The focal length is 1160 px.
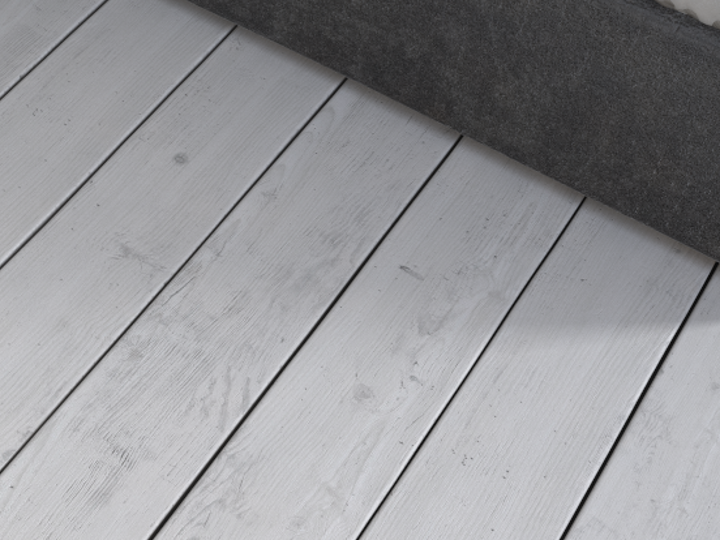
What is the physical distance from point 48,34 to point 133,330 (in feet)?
1.59

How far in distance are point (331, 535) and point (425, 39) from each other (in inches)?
22.9

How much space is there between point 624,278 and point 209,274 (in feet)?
1.60

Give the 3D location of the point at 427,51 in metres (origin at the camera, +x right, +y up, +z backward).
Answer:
(0.08, 0.26, -1.38)

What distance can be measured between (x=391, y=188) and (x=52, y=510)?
0.57 meters

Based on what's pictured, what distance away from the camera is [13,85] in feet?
4.88

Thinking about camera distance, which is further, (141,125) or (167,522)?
(141,125)

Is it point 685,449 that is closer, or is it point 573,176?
point 685,449

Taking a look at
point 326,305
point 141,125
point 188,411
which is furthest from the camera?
point 141,125

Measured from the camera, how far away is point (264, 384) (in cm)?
126

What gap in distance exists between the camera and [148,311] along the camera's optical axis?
1.30 m

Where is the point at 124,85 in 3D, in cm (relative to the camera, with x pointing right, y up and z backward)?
(-31, 24, -150)

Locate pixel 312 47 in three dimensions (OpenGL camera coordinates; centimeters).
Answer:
(-6, 28, -148)

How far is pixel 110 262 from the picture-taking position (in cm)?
134

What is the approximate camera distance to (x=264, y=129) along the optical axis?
1.47 metres

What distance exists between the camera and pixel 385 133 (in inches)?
58.5

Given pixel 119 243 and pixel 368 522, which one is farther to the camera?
pixel 119 243

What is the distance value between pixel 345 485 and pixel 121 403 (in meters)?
0.26

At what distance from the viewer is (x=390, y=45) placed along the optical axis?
140 centimetres

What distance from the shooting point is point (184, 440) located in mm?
1216

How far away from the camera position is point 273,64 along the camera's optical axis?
1539 mm

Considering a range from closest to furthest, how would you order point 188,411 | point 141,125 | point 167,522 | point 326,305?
point 167,522 → point 188,411 → point 326,305 → point 141,125

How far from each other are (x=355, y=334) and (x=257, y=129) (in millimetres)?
322
